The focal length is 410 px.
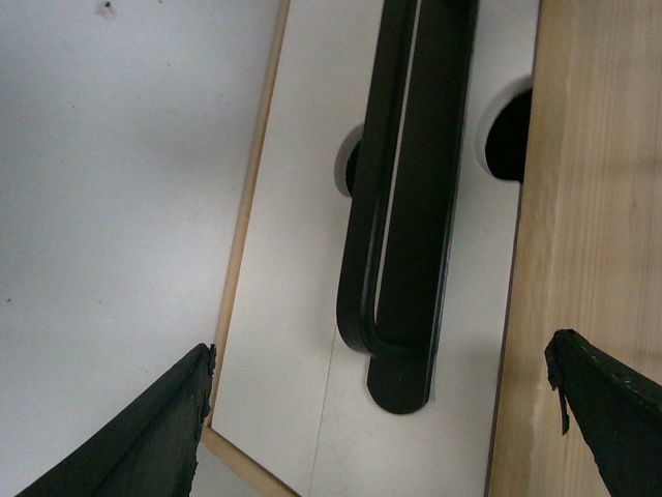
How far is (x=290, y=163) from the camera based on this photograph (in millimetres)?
276

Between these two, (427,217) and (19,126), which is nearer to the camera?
(427,217)

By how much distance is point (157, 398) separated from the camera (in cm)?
8.0

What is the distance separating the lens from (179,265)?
0.28 m

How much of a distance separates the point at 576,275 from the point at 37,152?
0.891 feet

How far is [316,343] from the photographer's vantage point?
8.27 inches

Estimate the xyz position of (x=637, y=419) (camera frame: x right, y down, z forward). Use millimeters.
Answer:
(57, 31, 75)

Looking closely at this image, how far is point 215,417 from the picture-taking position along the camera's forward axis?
27.8 centimetres

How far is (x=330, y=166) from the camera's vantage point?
240mm

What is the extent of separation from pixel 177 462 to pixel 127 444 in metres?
0.02

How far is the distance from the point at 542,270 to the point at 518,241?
0.040 ft

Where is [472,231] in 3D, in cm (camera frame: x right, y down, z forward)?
(5.2, -0.8, 15.3)

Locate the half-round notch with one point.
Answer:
(512, 136)

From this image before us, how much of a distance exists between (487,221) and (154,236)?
214mm

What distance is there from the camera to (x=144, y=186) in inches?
10.58

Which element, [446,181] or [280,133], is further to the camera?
[280,133]

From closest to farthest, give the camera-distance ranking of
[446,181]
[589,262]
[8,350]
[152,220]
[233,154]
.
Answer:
1. [589,262]
2. [446,181]
3. [8,350]
4. [152,220]
5. [233,154]

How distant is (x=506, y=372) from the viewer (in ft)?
0.43
